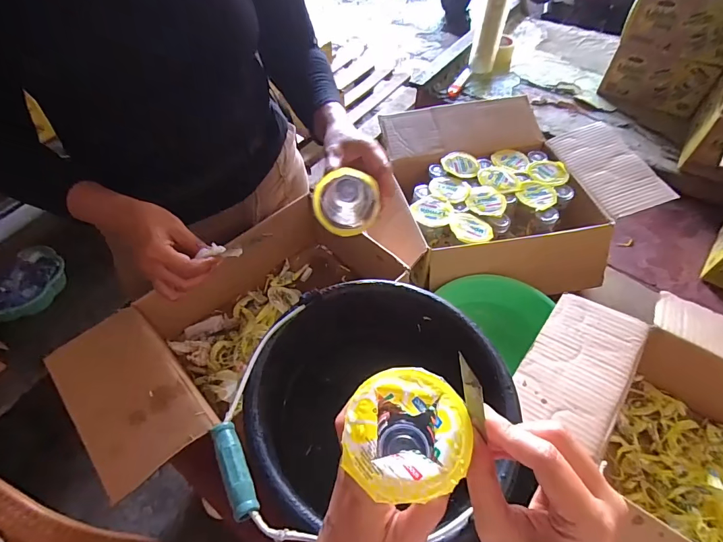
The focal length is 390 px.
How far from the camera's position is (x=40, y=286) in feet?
3.881

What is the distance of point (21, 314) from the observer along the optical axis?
1148mm

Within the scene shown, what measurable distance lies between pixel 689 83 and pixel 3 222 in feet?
7.808

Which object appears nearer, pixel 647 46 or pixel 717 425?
pixel 717 425

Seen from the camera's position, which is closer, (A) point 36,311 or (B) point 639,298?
(B) point 639,298

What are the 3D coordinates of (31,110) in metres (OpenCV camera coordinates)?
(-0.445, -0.217, 0.528)

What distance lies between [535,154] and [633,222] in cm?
27.7

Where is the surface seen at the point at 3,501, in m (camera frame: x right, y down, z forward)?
(-0.655, 0.421, 0.716)

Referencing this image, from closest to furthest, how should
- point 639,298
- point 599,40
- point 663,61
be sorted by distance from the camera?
point 639,298 < point 663,61 < point 599,40

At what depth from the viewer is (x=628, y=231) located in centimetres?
83.5

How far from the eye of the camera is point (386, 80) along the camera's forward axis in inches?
98.82

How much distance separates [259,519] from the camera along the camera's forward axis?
298 millimetres

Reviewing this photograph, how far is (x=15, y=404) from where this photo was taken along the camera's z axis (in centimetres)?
110.7

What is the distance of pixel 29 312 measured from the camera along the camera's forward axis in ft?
3.814

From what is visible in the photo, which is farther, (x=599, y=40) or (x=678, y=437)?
(x=599, y=40)

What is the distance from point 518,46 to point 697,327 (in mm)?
1106

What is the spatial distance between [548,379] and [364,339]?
0.812 ft

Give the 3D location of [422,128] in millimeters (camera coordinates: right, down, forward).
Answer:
(126, -294, 808)

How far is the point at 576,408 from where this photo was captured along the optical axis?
19.03 inches

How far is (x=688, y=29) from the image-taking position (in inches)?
35.02

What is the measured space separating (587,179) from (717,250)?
0.981ft

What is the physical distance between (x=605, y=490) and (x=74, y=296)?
4.823 feet

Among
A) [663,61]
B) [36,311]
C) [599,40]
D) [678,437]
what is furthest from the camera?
[599,40]
